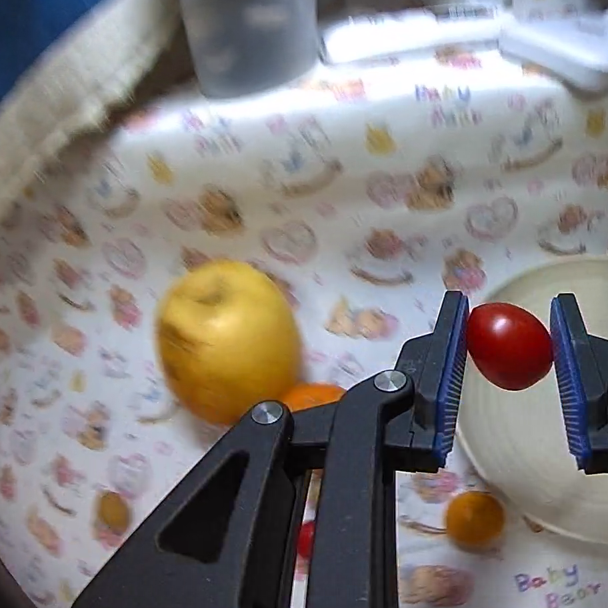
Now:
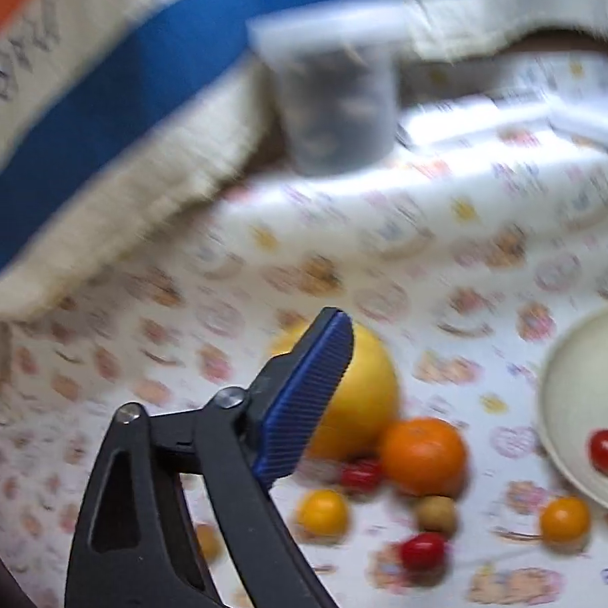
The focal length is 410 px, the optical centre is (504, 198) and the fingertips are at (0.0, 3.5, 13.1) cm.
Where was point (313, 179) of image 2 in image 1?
[215, 100]
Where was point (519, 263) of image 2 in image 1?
[445, 204]
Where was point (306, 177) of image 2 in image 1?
[209, 99]
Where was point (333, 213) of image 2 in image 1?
[229, 139]
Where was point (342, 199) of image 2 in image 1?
[239, 123]
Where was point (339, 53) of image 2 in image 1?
out of view
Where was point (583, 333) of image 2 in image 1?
[516, 289]
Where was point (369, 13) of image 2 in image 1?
out of view
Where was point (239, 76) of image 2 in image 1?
out of view
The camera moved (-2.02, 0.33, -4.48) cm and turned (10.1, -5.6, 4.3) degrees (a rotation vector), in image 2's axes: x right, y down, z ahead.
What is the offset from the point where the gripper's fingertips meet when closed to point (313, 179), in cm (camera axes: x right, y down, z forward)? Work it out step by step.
In image 1: (215, 100)
Lens distortion: too large to triangulate
Estimated depth ~ 24.5 cm
Right of the camera ~ -12.4 cm
Down from the camera ~ -1.3 cm
Offset = (right, down, depth) - fingertips = (-12.4, -1.3, 24.5) - (0.0, 3.5, 13.1) = (-12.4, -4.8, 11.4) cm
Between the fingers? no
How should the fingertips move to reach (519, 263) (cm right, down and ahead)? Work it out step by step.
In image 1: (445, 204)
Lens distortion: small
With the camera's turn undone = (445, 204) rotated by (-10.1, 5.6, -4.3) degrees = (488, 280)
Parallax in x = 488 - 519 = -31 px
Pixels from centre = 488 - 504 = -16 px
Depth = (focal length * move right - pixels from centre * move ahead) / parallax = (410 * (-2.02) - (-16) * (-4.48)) / (-31) = (-828.2 - 71.68) / (-31) = -899.88 / (-31) = 29.0 cm
Right of the camera = (x - centre x) * depth / focal length = (519 - 504) * 29.0 / 410 = 1.1 cm
Down from the camera = (y - centre y) * depth / focal length = (263 - 198) * 29.0 / 410 = 4.6 cm
Offset = (right, down, depth) - fingertips = (1.1, 4.6, 29.0) - (0.0, 3.5, 13.1) = (1.1, 1.1, 15.9) cm
Between the fingers? no
